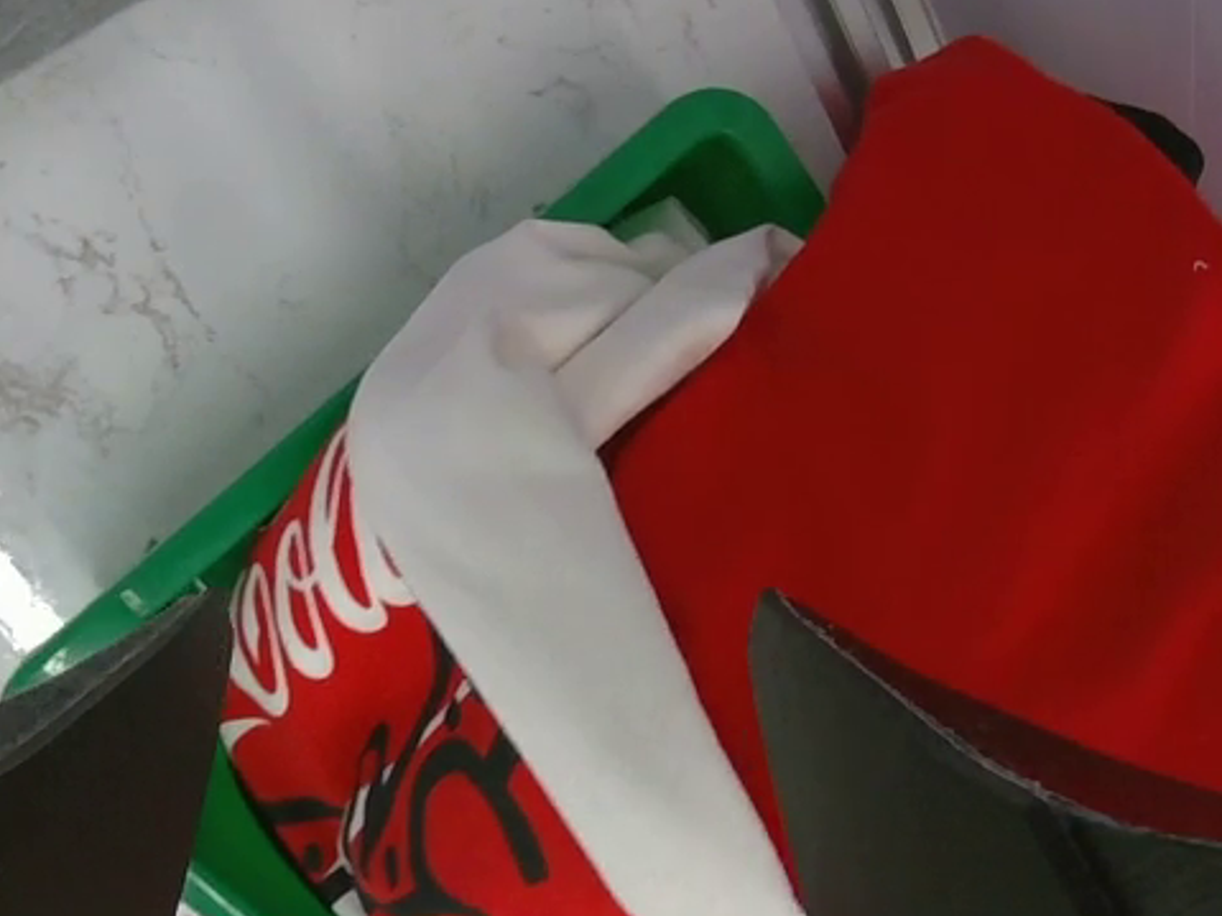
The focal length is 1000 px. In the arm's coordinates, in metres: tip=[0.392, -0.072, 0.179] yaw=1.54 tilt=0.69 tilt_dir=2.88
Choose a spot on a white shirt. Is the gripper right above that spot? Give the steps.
White shirt: at (503, 562)
Going straight down, the gripper lands at: (451, 565)
Gap right in the image ≈ 0.009 m
Gap up in the image ≈ 0.001 m
Image right, in the arm's axes = (cos(yaw), sin(yaw)) = (cos(1.54), sin(1.54)) = (0.031, 1.000)
Image up, in the arm's axes = (-sin(yaw), cos(yaw)) = (-1.000, 0.031)
Move = gap right × image right + gap up × image up = 0.009 × (0.031, 1.000) + 0.001 × (-1.000, 0.031) = (-0.001, 0.009) m
New position = tip + move = (0.392, -0.072) + (-0.001, 0.009) = (0.391, -0.063) m
Distance to move = √((-0.001)² + 0.009²) = 0.009 m
Lined up (within 0.02 m)? 0.009 < 0.02, so yes
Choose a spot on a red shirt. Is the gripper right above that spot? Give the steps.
Red shirt: at (991, 435)
Going straight down, the gripper lands at: (451, 565)
Gap right in the image ≈ 0.096 m
Gap up in the image ≈ 0.024 m
Image right, in the arm's axes = (cos(yaw), sin(yaw)) = (cos(1.54), sin(1.54)) = (0.031, 1.000)
Image up, in the arm's axes = (-sin(yaw), cos(yaw)) = (-1.000, 0.031)
Move = gap right × image right + gap up × image up = 0.096 × (0.031, 1.000) + 0.024 × (-1.000, 0.031) = (-0.021, 0.097) m
New position = tip + move = (0.392, -0.072) + (-0.021, 0.097) = (0.371, 0.025) m
Distance to move = √((-0.021)² + 0.097²) = 0.099 m
Lined up (within 0.02 m)? 0.099 ≥ 0.02, so no
